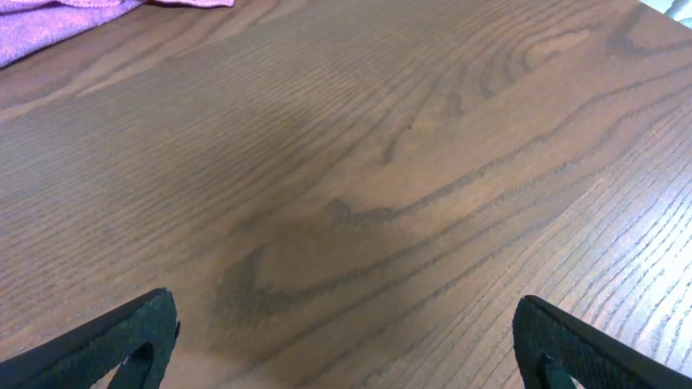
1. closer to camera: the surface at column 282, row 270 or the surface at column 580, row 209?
The surface at column 282, row 270 and the surface at column 580, row 209 differ in depth, and the closer of them is the surface at column 282, row 270.
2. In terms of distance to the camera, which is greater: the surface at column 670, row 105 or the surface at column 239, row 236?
Of the pair the surface at column 670, row 105 and the surface at column 239, row 236, the one farther out is the surface at column 670, row 105.
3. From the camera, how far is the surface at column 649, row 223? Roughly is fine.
The depth of the surface at column 649, row 223 is 231 mm.
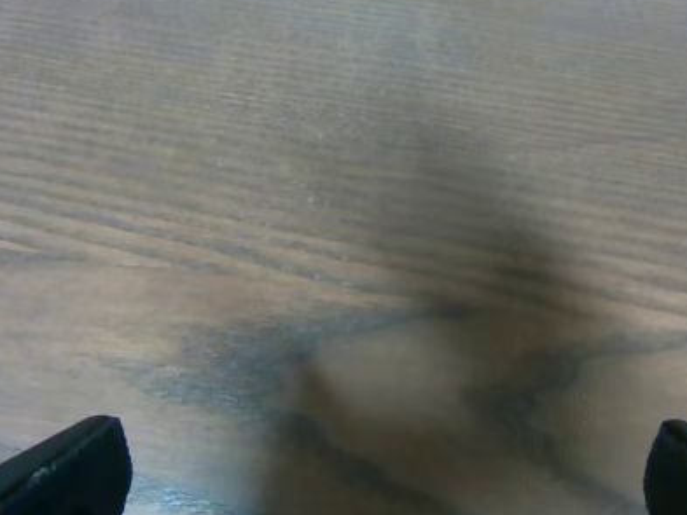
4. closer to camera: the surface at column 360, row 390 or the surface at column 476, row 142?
The surface at column 360, row 390 and the surface at column 476, row 142 differ in depth, and the closer of them is the surface at column 360, row 390.
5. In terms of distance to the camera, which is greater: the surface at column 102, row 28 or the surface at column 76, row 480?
Of the pair the surface at column 102, row 28 and the surface at column 76, row 480, the one farther out is the surface at column 102, row 28.
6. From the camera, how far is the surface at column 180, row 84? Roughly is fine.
The depth of the surface at column 180, row 84 is 244 mm.
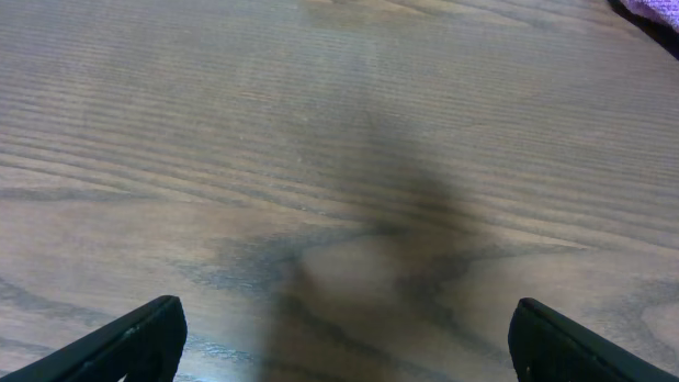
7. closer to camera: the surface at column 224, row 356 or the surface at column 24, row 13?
The surface at column 224, row 356 and the surface at column 24, row 13 differ in depth, and the closer of them is the surface at column 224, row 356.
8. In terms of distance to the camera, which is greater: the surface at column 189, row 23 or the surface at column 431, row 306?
Of the pair the surface at column 189, row 23 and the surface at column 431, row 306, the one farther out is the surface at column 189, row 23.
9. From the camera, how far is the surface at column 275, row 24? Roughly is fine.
The depth of the surface at column 275, row 24 is 268 mm.
